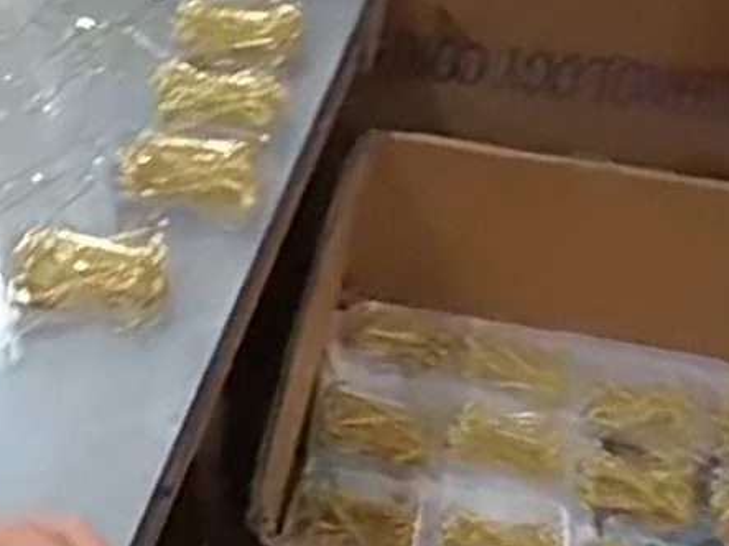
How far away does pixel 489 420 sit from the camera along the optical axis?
79.9 cm

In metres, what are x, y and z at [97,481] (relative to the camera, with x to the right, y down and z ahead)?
(-0.112, 0.087, 0.467)

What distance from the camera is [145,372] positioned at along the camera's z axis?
0.504m

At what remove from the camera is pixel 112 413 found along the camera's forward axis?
1.609 ft

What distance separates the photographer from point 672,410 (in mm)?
832

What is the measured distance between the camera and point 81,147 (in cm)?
61.0

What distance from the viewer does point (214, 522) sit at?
562 millimetres

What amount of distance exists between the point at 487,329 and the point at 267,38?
0.282 meters

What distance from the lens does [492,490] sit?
30.12 inches

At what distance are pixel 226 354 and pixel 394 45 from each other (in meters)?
0.391

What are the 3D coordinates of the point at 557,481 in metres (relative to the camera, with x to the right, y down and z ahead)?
(0.123, 0.138, 0.778)

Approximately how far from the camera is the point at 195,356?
1.682ft

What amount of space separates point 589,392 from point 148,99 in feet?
1.246

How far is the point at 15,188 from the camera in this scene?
1.913ft

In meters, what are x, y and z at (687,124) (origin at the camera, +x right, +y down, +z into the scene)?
(0.230, -0.107, 0.898)

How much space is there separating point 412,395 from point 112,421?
1.155 feet
